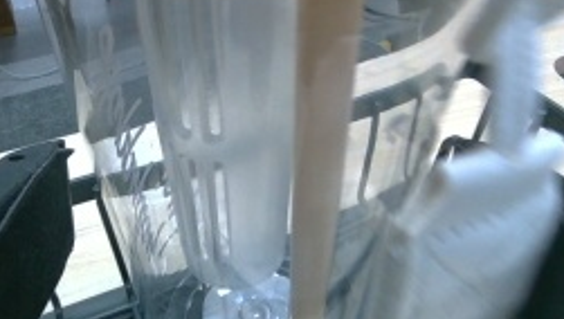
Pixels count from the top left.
<question>What's the range from the camera to the spot at pixel (7, 64)?
Options: 242 centimeters | 389 centimeters | 151 centimeters</question>
<answer>151 centimeters</answer>
<question>What's the range from the camera to the spot at pixel (39, 77)?
Options: 146 centimeters | 30 centimeters | 66 centimeters</question>
<answer>146 centimeters</answer>
<question>What's the range from the camera to the spot at pixel (133, 304)?
Options: 6 centimeters | 19 centimeters | 10 centimeters | 34 centimeters</question>
<answer>19 centimeters</answer>
<question>What's the range from the camera to the spot at pixel (37, 84)?
Options: 206 centimeters | 143 centimeters | 430 centimeters | 298 centimeters</question>
<answer>143 centimeters</answer>
<question>What's the range from the camera to the spot at pixel (73, 284)?
Options: 11 centimeters | 5 centimeters | 24 centimeters | 52 centimeters</question>
<answer>24 centimeters</answer>
<question>What's the range from the camera to the spot at pixel (64, 111)?
Options: 208 centimeters | 134 centimeters | 86 centimeters</question>
<answer>134 centimeters</answer>
<question>Could you tell me how far apart the spot at pixel (64, 111) and the spot at pixel (73, 284) really are?
Options: 201 centimeters | 76 centimeters | 123 centimeters</question>
<answer>123 centimeters</answer>
